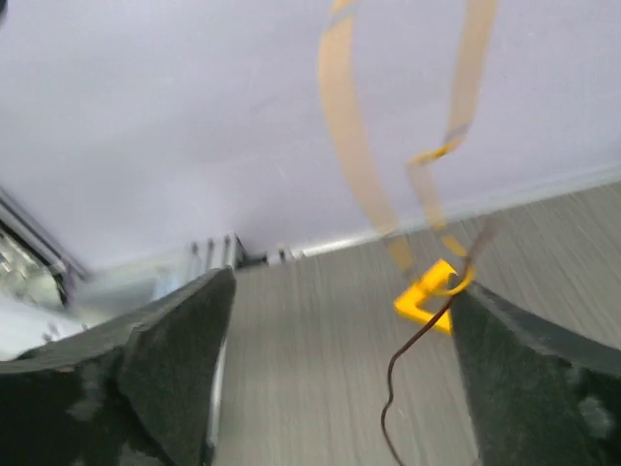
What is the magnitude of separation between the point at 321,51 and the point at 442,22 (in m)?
0.154

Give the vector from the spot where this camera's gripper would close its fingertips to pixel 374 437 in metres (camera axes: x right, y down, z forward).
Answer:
(0.058, 0.201, 0.292)

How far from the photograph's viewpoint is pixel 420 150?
62.9 centimetres

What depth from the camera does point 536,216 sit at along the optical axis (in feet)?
1.904

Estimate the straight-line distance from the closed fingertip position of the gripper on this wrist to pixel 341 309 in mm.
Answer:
430

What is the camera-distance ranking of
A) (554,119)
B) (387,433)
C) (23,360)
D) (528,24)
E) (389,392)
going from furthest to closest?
(554,119)
(528,24)
(389,392)
(387,433)
(23,360)

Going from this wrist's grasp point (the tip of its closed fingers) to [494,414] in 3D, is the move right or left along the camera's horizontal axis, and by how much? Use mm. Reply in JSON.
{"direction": "right", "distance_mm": 38}

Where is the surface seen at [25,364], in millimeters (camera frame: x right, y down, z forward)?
(-46, 21, 71)

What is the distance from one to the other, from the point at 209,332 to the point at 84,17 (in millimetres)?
506

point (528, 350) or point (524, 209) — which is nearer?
point (528, 350)

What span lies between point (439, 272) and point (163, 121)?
16.69 inches

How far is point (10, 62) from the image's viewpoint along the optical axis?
1.739ft

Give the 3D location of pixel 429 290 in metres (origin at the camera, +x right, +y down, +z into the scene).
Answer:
(0.156, 0.075, 0.536)

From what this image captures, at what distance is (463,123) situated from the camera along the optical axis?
598 millimetres

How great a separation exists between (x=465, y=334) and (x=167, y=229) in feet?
2.163

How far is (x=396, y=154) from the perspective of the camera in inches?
24.88

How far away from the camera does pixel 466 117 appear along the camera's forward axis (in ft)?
1.941

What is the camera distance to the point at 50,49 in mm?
520

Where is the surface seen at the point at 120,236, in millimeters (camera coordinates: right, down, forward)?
(-316, 6, 730)

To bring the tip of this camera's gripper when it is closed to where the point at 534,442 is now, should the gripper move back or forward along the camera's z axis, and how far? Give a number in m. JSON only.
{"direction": "back", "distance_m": 0.066}

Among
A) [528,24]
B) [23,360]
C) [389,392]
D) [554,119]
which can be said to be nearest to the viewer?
[23,360]

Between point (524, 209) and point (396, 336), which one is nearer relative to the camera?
point (396, 336)

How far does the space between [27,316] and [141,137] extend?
307 millimetres

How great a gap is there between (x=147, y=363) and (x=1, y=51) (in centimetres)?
58.8

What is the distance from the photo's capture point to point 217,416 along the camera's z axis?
51.4 centimetres

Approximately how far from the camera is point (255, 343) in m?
0.572

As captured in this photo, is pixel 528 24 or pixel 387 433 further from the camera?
pixel 528 24
